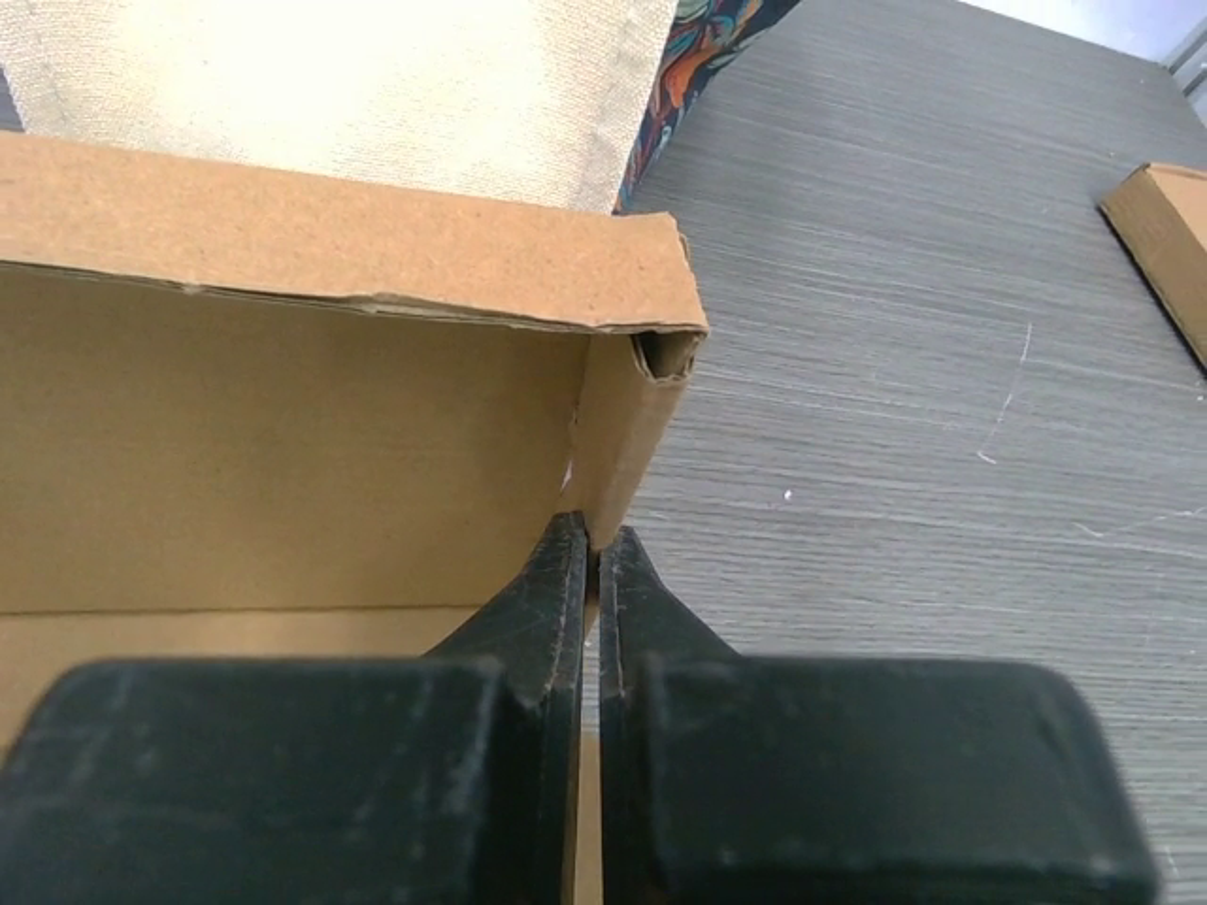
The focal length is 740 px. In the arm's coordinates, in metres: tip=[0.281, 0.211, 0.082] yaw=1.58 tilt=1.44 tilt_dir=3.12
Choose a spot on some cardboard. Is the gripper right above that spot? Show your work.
Cardboard: at (1155, 212)
Spot straight below the gripper: (592, 540)
Offset right in the picture ≈ 0.312 m
Offset up in the picture ≈ 0.252 m
Picture right, in the arm's axes = (cos(yaw), sin(yaw)) = (cos(1.58), sin(1.58)) = (-0.009, 1.000)
Picture up, in the arm's axes = (-sin(yaw), cos(yaw)) = (-1.000, -0.009)
Move = offset right * picture right + offset up * picture up = 0.312 * (-0.009, 1.000) + 0.252 * (-1.000, -0.009) = (-0.255, 0.310) m
Target = tip + move = (0.281, 0.211) + (-0.255, 0.310) = (0.026, 0.521) m
Distance to move = sqrt((-0.255)^2 + 0.310^2) = 0.401 m
Lined up (within 0.02 m)? 0.401 >= 0.02, so no
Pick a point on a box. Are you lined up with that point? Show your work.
Box: at (308, 404)
Spot straight below the gripper: (592, 540)
Offset right in the picture ≈ -0.057 m
Offset up in the picture ≈ 0.015 m
Picture right, in the arm's axes = (cos(yaw), sin(yaw)) = (cos(1.58), sin(1.58)) = (-0.009, 1.000)
Picture up, in the arm's axes = (-sin(yaw), cos(yaw)) = (-1.000, -0.009)
Move = offset right * picture right + offset up * picture up = -0.057 * (-0.009, 1.000) + 0.015 * (-1.000, -0.009) = (-0.014, -0.057) m
Target = tip + move = (0.281, 0.211) + (-0.014, -0.057) = (0.267, 0.154) m
Distance to move = sqrt((-0.014)^2 + (-0.057)^2) = 0.059 m
Lined up (within 0.02 m)? 0.059 >= 0.02, so no
